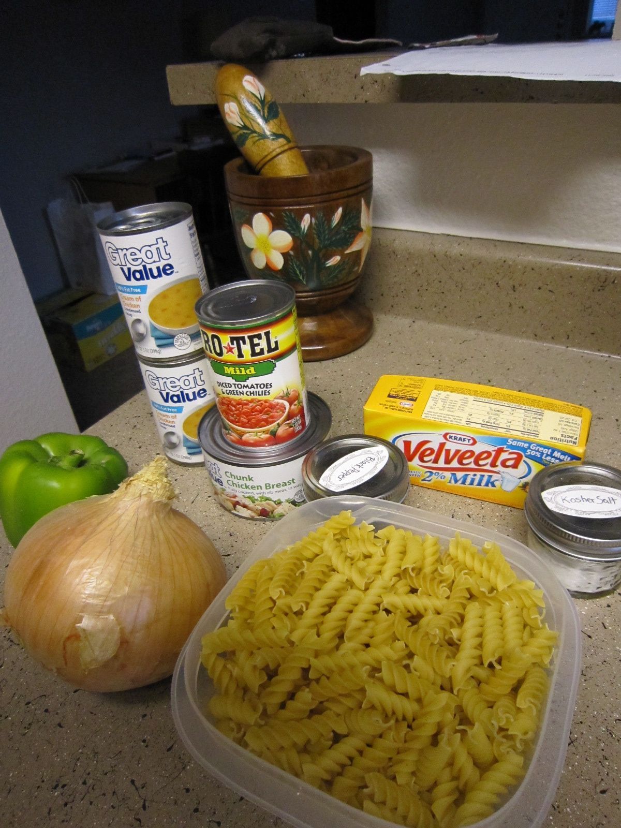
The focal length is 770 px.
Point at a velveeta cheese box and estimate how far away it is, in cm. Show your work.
Location: (475, 434)
Edge pixels: (364, 416), (583, 451)
Size in the image = √((583 - 364)² + (451 - 416)²) = 222 px
Actual size ≈ 15.9 cm
Depth = focal length · actual size / size in the image = 770 · 15.9 / 222 = 55.1 cm
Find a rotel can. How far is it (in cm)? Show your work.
Location: (256, 362)
Edge pixels: (241, 282), (269, 445)
Size in the image = √((269 - 241)² + (445 - 282)²) = 165 px
Actual size ≈ 11.2 cm
Depth = focal length · actual size / size in the image = 770 · 11.2 / 165 = 52.3 cm
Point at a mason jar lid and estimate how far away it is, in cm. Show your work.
Location: (355, 469)
Edge pixels: (302, 468), (408, 470)
Size in the image = √((408 - 302)² + (470 - 468)²) = 106 px
Actual size ≈ 7.3 cm
Depth = focal length · actual size / size in the image = 770 · 7.3 / 106 = 53.0 cm
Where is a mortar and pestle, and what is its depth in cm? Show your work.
Location: (300, 215)
Edge pixels: (235, 64), (352, 350)
Size in the image = √((352 - 235)² + (350 - 64)²) = 309 px
Actual size ≈ 26.3 cm
Depth = focal length · actual size / size in the image = 770 · 26.3 / 309 = 65.5 cm
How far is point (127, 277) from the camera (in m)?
0.542
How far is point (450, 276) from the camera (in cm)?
75.9
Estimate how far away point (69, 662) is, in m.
0.437
